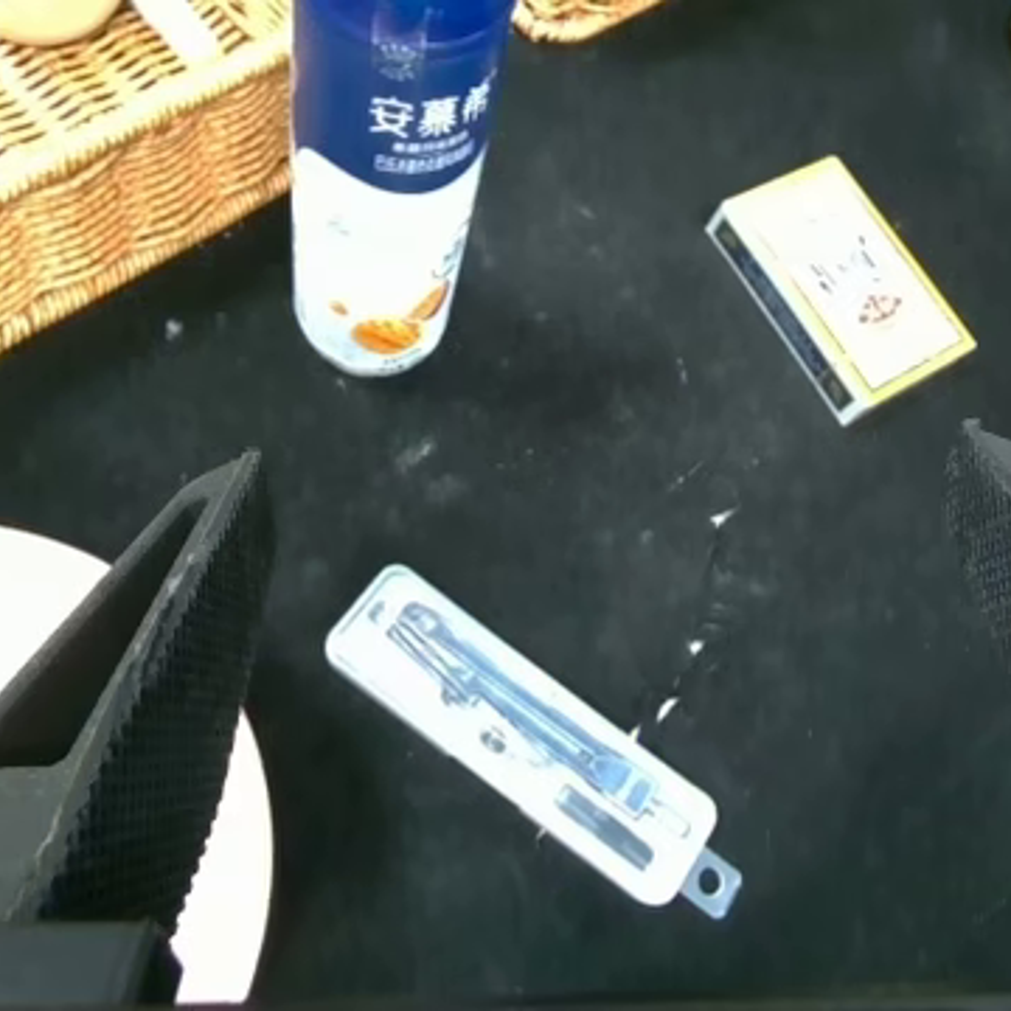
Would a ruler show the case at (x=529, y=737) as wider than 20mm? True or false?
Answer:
True
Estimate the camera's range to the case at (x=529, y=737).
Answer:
Looks like 26.7cm.
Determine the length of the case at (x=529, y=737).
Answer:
around 12.6cm
